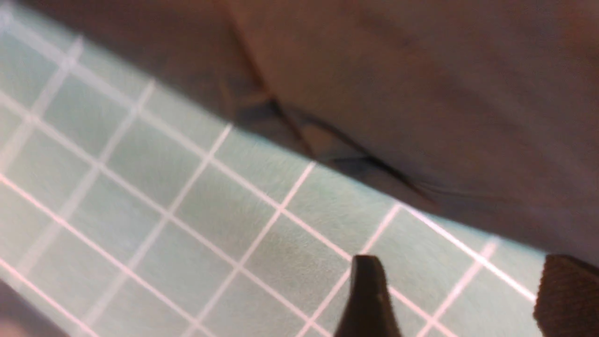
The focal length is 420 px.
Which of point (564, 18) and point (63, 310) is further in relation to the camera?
point (63, 310)

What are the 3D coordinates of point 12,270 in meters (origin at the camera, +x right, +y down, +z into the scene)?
(-0.165, 0.053, 0.237)

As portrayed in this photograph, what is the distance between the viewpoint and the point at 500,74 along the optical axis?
207 mm

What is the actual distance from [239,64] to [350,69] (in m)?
0.06

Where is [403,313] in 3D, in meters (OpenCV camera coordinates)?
(0.049, 0.071, 0.221)

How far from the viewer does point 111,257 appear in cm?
23.2

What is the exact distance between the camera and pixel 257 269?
22.5 cm

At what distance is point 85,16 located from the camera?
225 mm

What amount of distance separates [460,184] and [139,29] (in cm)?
18.2

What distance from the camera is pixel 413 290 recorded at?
8.64 inches

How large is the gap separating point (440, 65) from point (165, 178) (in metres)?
0.15

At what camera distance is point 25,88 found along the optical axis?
0.23 metres

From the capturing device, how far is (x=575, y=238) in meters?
0.21

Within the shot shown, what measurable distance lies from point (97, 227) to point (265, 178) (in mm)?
96

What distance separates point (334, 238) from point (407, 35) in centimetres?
10.9

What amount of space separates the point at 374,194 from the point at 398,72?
62 millimetres

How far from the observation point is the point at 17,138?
0.759 ft

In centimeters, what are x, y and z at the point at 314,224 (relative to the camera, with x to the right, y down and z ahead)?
(0.3, 2.5, 22.1)

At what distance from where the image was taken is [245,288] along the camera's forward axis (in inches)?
8.91
